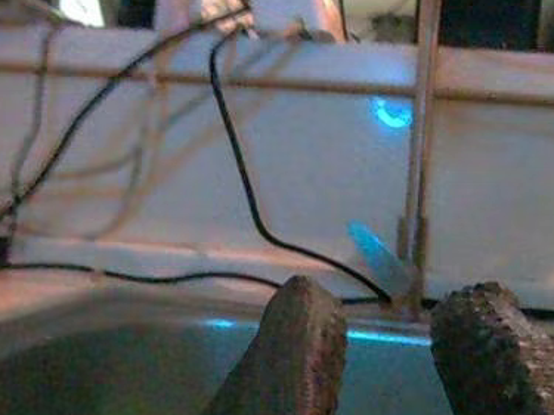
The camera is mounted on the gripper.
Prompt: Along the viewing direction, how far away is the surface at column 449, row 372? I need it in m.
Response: 0.092 m

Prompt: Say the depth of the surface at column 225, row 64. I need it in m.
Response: 0.547 m

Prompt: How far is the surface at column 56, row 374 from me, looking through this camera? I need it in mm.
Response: 407 mm

